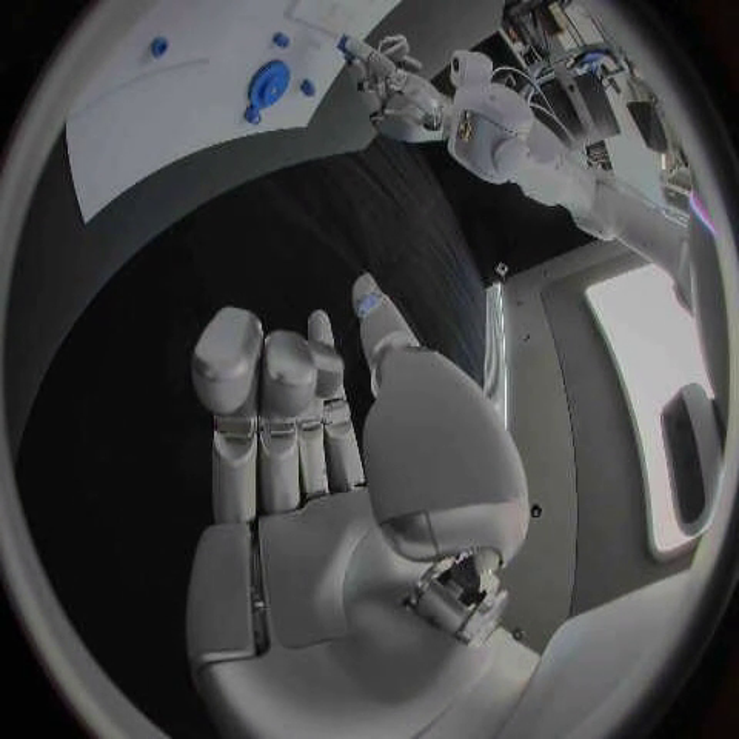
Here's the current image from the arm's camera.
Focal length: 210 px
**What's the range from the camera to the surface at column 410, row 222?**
Roughly 1.33m.

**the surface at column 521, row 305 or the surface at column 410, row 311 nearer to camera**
The surface at column 410, row 311 is nearer.

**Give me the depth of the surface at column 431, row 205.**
Depth: 1.78m.

